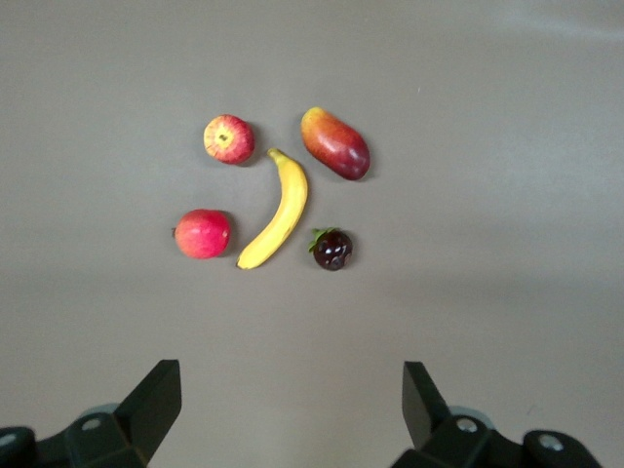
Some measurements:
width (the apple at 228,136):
6.9 centimetres
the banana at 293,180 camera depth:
55.6 centimetres
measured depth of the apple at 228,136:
52.9 centimetres
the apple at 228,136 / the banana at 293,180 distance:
11.1 centimetres
